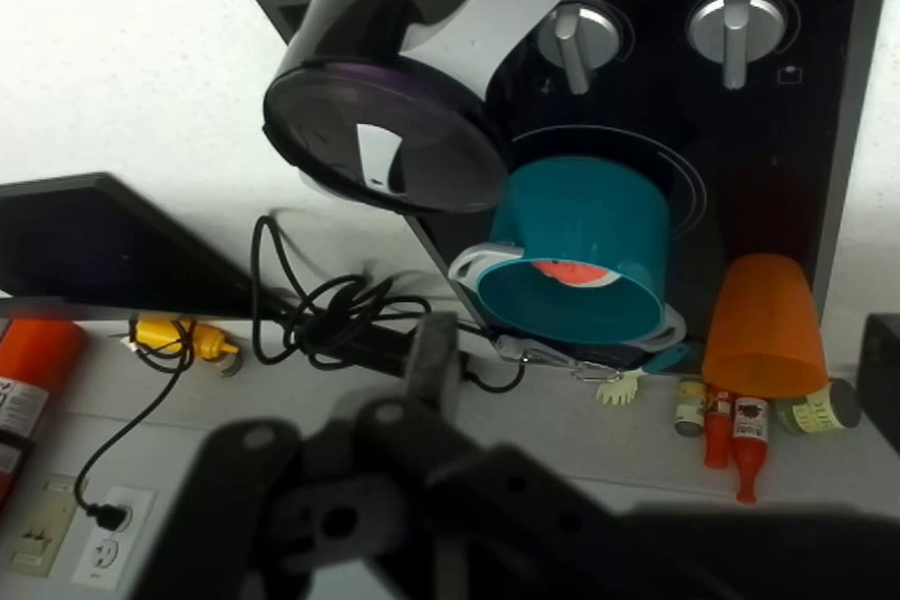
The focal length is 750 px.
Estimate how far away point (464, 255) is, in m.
0.42
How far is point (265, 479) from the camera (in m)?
0.10
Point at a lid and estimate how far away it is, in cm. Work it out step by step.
Position in the image: (379, 132)
Edges: (267, 93), (505, 181)
Apparent size = √((505 - 267)² + (181 - 93)²) = 254 px
Actual size ≈ 10.7 cm
Distance = focal length × actual size / apparent size = 750 × 10.7 / 254 = 31.6 cm
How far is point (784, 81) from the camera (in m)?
0.37
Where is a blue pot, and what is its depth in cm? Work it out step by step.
Position in the image: (583, 208)
Edges: (479, 244), (666, 254)
Apparent size = √((666 - 479)² + (254 - 244)²) = 187 px
Actual size ≈ 11.0 cm
Distance = focal length × actual size / apparent size = 750 × 11.0 / 187 = 44.1 cm
